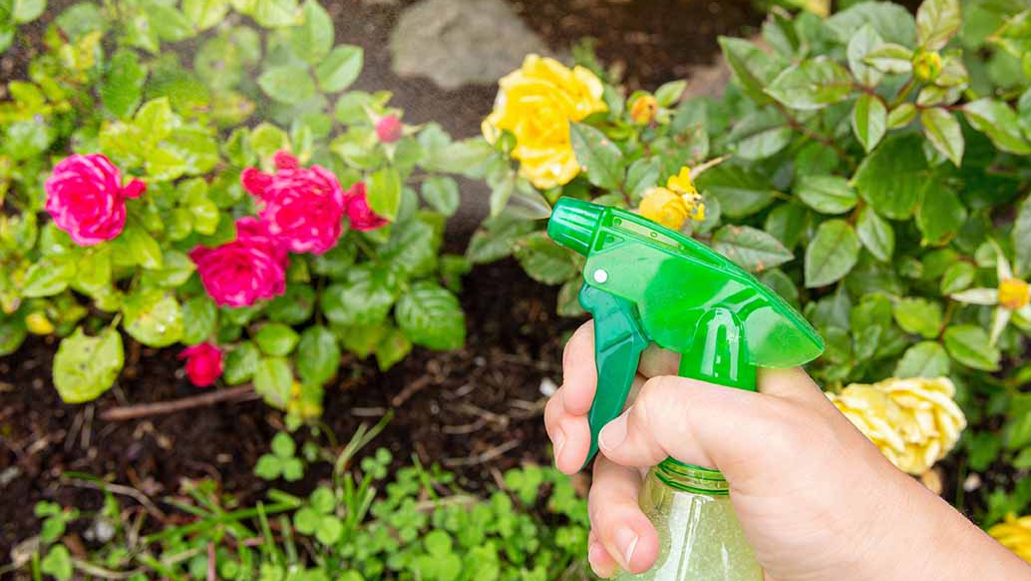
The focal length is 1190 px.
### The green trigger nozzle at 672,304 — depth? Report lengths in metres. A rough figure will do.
Estimated at 0.40 metres.

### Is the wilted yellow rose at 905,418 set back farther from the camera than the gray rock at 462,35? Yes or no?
No.

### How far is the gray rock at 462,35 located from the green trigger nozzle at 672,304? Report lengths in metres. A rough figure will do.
0.44 metres or so.

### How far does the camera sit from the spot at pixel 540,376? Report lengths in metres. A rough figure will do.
Roughly 0.74 metres.

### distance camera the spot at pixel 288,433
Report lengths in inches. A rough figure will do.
About 28 inches.

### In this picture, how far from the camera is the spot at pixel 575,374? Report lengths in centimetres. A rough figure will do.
Estimated at 44 centimetres.

